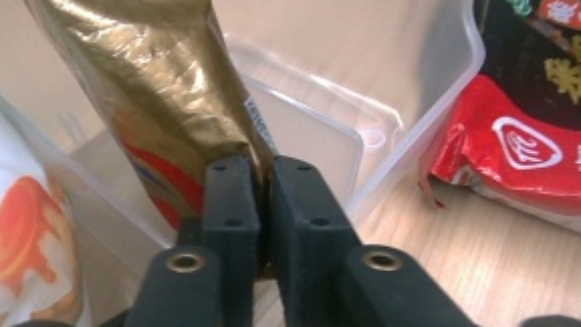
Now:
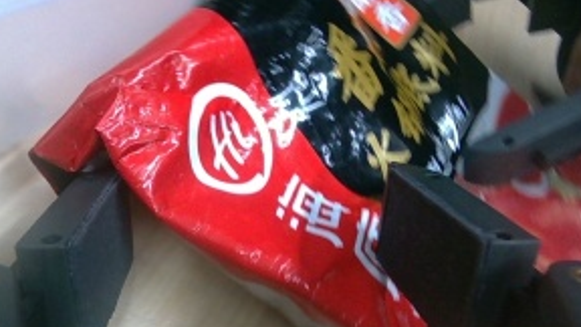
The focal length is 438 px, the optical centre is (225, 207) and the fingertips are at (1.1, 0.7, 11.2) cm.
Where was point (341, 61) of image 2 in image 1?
[561, 82]
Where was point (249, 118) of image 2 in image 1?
[523, 131]
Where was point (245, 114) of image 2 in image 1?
[520, 130]
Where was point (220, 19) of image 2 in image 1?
[486, 79]
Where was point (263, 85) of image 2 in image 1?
[522, 112]
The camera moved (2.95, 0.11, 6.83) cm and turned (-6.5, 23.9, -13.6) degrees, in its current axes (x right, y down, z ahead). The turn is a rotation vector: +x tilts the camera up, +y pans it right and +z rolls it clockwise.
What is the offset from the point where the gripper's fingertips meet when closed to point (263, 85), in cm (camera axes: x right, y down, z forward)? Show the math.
Same point in image 1: (522, 112)
Lens distortion: small
Without the rotation = (522, 112) rotated by (6.5, -23.9, 13.6) degrees = (325, 122)
Parallax in x = 325 - 263 = 62 px
Pixels from centre = 325 - 225 = 100 px
Depth = (focal length * move right - pixels from centre * move ahead) / parallax = (438 * 2.95 - 100 * 6.83) / 62 = (1292.1 - 683) / 62 = 609.1 / 62 = 9.8 cm
Right of the camera = (x - centre x) * depth / focal length = (263 - 225) * 9.8 / 438 = 0.9 cm
Down from the camera = (y - centre y) * depth / focal length = (85 - 207) * 9.8 / 438 = -2.7 cm
From the fingertips = (right, down, depth) - fingertips = (0.9, -2.7, 9.8) - (1.1, 0.7, 11.2) = (-0.2, -3.4, -1.4) cm
Would closing now pinch that exact spot? no
